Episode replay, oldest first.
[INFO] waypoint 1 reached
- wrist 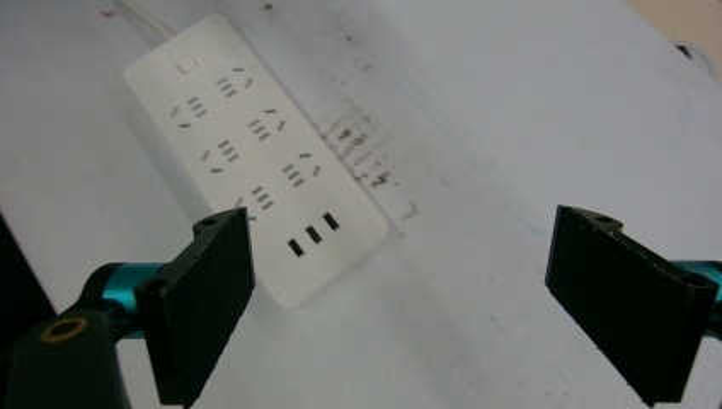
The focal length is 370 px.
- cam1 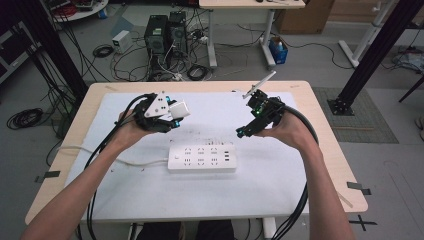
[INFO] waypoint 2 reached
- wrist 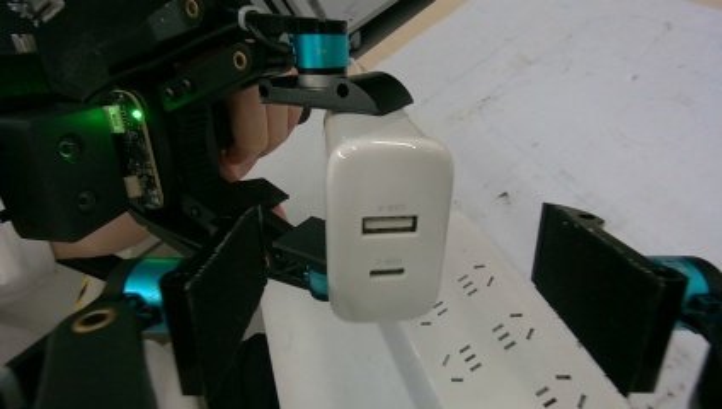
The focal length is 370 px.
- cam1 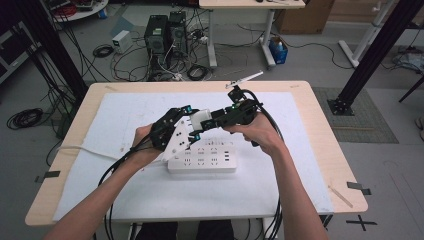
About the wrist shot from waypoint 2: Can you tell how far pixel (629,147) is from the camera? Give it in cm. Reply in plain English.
The camera is 29.1cm from pixel (629,147).

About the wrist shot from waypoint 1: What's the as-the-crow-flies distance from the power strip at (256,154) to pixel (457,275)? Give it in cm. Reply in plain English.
About 16.1cm apart.

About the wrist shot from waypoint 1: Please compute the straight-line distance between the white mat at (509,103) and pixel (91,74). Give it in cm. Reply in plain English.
Looks like 33.9cm.

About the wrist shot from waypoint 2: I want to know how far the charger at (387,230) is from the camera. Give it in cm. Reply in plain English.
Roughly 9.7cm from the viewpoint.

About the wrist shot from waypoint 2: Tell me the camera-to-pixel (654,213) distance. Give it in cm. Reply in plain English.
It's 25.6cm away.

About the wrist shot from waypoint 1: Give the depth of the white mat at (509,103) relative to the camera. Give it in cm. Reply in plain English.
Around 29.0cm.

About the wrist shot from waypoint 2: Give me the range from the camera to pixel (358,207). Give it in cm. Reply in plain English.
9.2cm, roughly.

